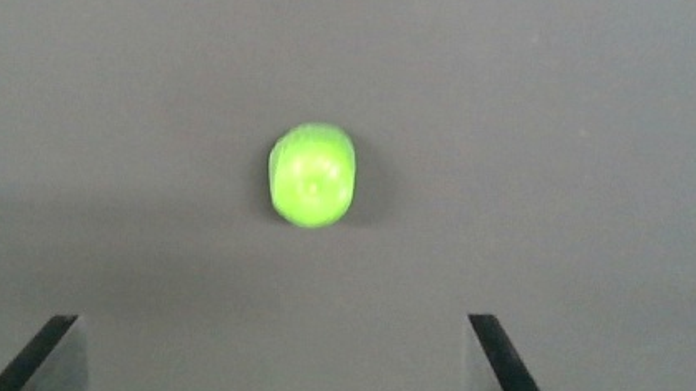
To grasp the apple, the gripper must open about 2.6 in.
Seen from the camera, the apple lies at a depth of 18.7 in.
